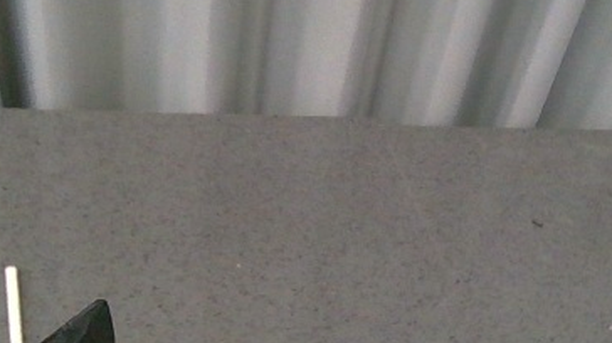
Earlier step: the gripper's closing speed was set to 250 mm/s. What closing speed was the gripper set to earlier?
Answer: 250 mm/s
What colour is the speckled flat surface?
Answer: The surface is grey.
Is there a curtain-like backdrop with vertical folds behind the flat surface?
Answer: Yes, there is a backdrop with vertical folds behind the surface.
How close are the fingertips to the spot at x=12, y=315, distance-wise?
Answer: ~0.387 m
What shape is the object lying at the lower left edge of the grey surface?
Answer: It is long, thin and straight, like a stick.
